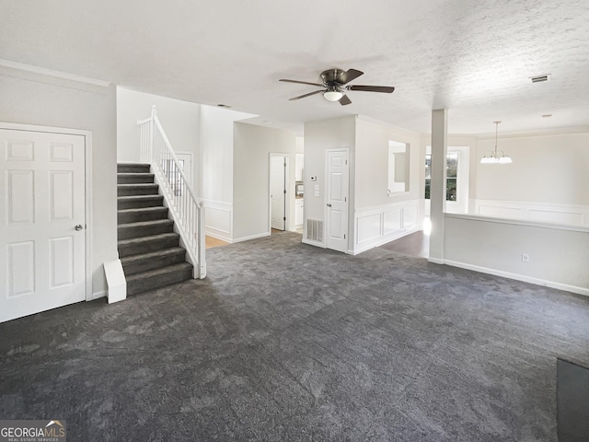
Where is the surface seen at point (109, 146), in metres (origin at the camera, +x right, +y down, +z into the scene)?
(-2.32, -0.93, 3.75)

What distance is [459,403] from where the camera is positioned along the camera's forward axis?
206 cm

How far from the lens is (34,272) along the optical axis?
10.8 ft

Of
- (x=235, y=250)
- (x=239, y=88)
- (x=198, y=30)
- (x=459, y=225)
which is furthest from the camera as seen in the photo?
(x=235, y=250)

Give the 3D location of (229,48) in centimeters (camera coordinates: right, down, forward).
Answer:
(-60, -159, 275)

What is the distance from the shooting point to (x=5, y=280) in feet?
10.2

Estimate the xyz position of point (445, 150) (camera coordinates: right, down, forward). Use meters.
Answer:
(2.65, -1.23, 5.23)

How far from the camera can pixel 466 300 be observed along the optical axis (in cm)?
379

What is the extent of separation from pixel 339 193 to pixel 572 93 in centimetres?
376

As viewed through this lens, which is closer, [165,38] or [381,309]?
[165,38]

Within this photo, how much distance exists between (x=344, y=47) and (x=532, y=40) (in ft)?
5.25

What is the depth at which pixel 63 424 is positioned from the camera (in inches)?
72.8

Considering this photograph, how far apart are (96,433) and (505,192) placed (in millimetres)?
9386

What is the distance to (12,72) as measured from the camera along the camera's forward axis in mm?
3049

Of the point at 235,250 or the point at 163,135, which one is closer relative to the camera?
the point at 163,135

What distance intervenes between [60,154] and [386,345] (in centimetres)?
404

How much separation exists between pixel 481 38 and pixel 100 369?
13.6 feet

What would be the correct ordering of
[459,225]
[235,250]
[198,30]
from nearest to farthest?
1. [198,30]
2. [459,225]
3. [235,250]

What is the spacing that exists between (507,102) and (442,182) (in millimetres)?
1502

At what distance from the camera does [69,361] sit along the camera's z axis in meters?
2.47

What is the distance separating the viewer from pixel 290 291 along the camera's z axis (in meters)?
4.04

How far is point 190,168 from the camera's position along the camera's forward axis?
25.8ft

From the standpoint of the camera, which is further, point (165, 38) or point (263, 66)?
point (263, 66)
